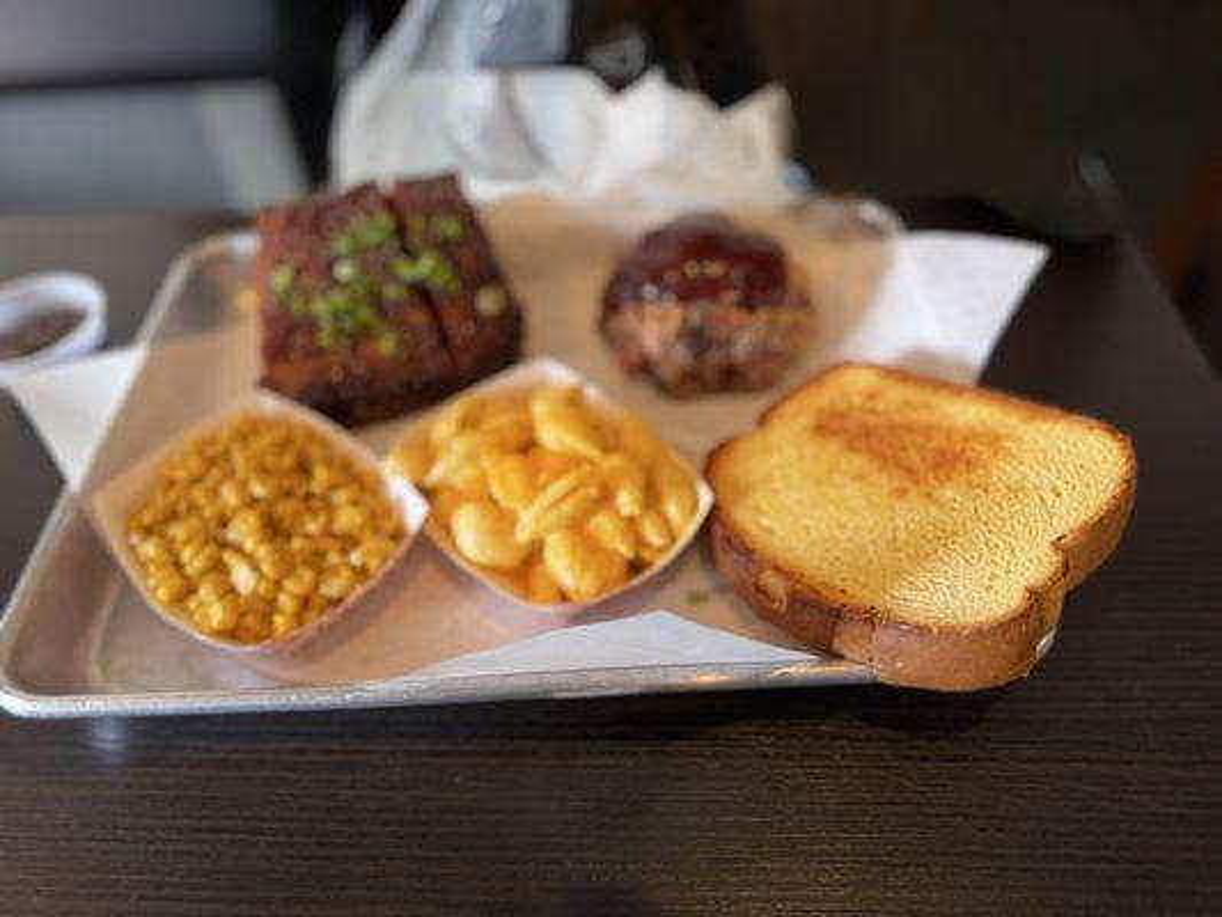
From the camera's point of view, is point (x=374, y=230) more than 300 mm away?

Yes

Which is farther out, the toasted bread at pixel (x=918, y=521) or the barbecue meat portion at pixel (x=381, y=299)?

The barbecue meat portion

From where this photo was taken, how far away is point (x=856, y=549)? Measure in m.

About 0.414 m

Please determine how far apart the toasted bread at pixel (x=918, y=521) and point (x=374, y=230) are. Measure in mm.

About 219 mm

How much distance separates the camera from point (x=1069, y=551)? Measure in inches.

About 15.5 in

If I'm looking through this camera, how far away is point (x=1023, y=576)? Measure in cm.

About 39.0 cm

